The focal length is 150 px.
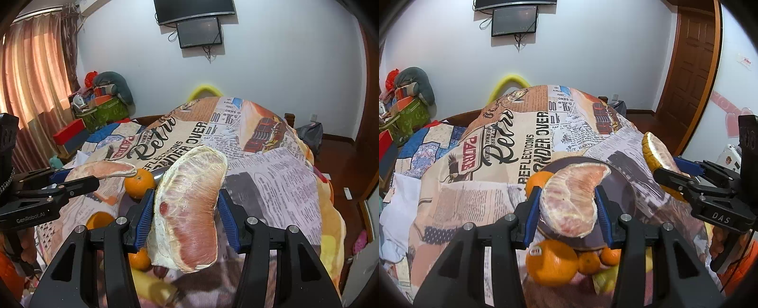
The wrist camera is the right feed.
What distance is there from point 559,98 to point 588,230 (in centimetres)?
58.3

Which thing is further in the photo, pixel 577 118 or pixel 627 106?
pixel 627 106

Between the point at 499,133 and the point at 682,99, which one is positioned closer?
the point at 499,133

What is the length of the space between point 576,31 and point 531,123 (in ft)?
4.10

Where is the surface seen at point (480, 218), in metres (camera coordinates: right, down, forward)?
(-0.147, 0.109, 0.191)

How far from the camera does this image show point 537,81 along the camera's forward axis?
1.31 m

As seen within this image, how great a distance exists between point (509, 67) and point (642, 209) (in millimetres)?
1444

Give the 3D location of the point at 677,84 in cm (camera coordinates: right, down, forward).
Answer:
(154.6, -96.7, 146.8)

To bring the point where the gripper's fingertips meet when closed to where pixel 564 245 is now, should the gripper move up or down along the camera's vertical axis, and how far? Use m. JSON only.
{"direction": "down", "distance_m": 0.079}

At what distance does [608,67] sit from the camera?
4.689ft

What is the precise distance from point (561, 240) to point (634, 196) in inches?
6.09

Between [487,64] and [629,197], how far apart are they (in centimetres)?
146.0

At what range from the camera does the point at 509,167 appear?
293 mm

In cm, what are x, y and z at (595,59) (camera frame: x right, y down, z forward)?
(29.2, -101.0, 132.6)

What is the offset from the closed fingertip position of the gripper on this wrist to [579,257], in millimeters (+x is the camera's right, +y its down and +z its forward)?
(14, 107, 29)

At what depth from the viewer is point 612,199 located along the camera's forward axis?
0.839 ft

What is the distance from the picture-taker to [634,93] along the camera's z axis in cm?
180.0

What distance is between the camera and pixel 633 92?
1.77 m

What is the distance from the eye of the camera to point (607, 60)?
4.507 feet

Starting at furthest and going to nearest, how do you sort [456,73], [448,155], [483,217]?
[456,73] → [448,155] → [483,217]

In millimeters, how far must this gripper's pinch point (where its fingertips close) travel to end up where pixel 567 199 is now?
33

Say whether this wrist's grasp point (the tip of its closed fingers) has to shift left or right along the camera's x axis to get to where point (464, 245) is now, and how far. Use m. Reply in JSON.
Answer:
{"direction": "left", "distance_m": 0.050}

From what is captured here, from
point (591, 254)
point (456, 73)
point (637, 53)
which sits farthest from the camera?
point (637, 53)

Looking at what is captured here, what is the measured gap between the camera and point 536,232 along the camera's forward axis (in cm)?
19.8

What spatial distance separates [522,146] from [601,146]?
0.21 metres

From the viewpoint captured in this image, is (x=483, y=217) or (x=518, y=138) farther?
(x=518, y=138)

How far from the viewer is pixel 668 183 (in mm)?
128
